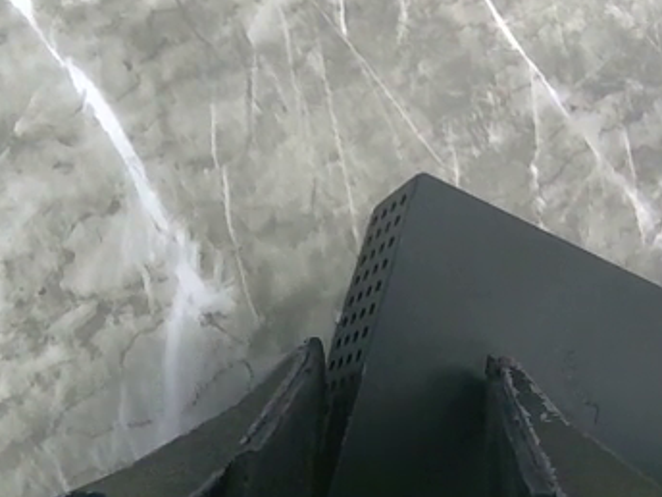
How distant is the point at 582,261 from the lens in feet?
0.54

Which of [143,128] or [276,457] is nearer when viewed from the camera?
[276,457]

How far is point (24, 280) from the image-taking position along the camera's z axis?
5.94 inches

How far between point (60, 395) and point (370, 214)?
0.08 metres

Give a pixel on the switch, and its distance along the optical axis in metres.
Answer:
(597, 372), 0.157 metres

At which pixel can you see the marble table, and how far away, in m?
(116, 103), 0.166 m

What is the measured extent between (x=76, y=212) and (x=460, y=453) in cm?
8.9

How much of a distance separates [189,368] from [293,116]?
0.06 metres

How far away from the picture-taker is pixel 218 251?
16.4 cm

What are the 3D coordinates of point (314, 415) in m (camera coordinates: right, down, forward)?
(-0.003, 0.028, 0.127)

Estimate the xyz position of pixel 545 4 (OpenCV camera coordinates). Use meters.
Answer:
(0.063, -0.071, 0.216)

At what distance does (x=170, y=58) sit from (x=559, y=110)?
0.10 m

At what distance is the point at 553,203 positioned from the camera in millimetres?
197

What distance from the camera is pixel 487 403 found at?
0.14 m

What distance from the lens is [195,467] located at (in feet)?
0.29

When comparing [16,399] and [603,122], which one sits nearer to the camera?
[16,399]

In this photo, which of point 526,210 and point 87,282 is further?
point 526,210

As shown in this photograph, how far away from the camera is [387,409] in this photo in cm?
13.8

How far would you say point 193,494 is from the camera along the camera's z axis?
3.16 inches
